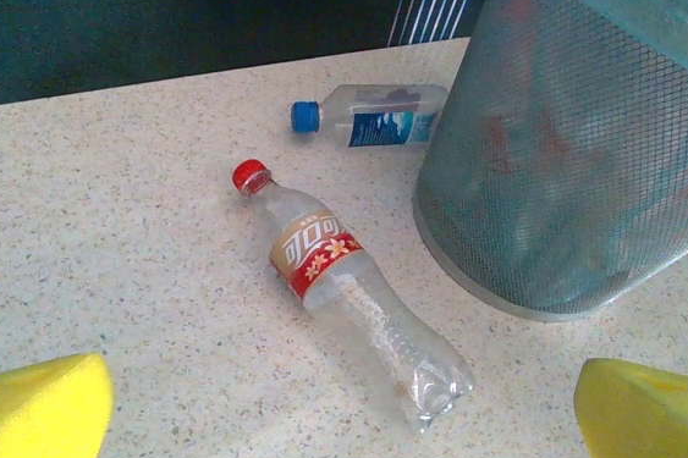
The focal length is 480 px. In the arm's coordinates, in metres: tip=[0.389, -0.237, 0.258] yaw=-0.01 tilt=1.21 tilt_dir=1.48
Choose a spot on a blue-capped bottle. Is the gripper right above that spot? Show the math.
Blue-capped bottle: at (372, 117)
Where the gripper would land: below the picture
Gap right in the picture ≈ 0.069 m
Gap up in the picture ≈ 0.337 m
Picture right, in the arm's axes = (cos(yaw), sin(yaw)) = (cos(-0.01), sin(-0.01)) = (1.000, -0.010)
Picture up, in the arm's axes = (-sin(yaw), cos(yaw)) = (0.010, 1.000)
Move = gap right × picture right + gap up × picture up = 0.069 × (1.000, -0.010) + 0.337 × (0.010, 1.000) = (0.072, 0.336) m
Target = tip + move = (0.389, -0.237) + (0.072, 0.336) = (0.461, 0.099) m
Distance to move = √(0.072² + 0.336²) = 0.344 m
Lined up (within 0.02 m)? 0.344 ≥ 0.02, so no
